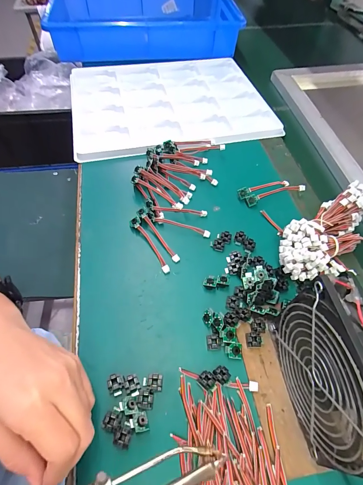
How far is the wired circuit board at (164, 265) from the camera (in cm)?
33.9
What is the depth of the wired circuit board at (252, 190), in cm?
39.7
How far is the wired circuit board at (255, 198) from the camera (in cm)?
39.1
